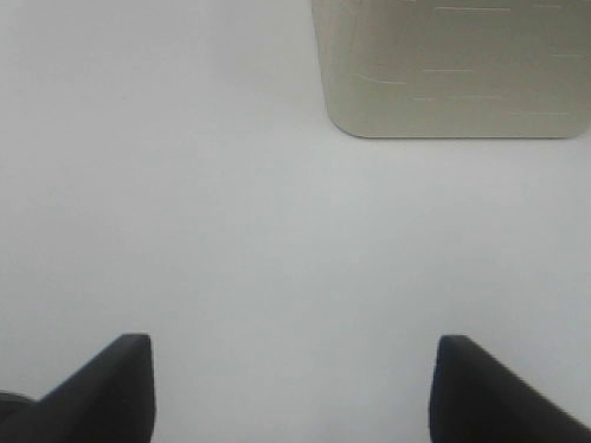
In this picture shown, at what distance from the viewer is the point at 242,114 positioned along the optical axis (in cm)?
41.5

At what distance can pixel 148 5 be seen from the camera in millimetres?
459

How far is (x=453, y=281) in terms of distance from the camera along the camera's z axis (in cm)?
36.1

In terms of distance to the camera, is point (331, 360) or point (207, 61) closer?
point (331, 360)

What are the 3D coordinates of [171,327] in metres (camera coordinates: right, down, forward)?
(-0.069, 0.059, 0.331)

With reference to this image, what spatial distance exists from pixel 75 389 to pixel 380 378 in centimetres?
25.4

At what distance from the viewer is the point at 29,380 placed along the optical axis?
1.013 feet

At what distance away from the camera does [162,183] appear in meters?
0.379

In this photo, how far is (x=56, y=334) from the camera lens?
32.3 cm

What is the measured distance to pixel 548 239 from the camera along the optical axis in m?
0.382

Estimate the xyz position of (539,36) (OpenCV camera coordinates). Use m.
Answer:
(0.127, -0.097, 0.313)

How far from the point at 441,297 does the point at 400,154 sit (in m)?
0.107

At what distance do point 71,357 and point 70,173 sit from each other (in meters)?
0.120

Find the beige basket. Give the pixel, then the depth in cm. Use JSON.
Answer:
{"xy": [470, 53], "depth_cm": 32.3}

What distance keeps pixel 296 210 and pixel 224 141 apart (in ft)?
0.235

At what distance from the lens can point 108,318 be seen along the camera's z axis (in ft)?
1.083

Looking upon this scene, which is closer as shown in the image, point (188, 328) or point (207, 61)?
point (188, 328)
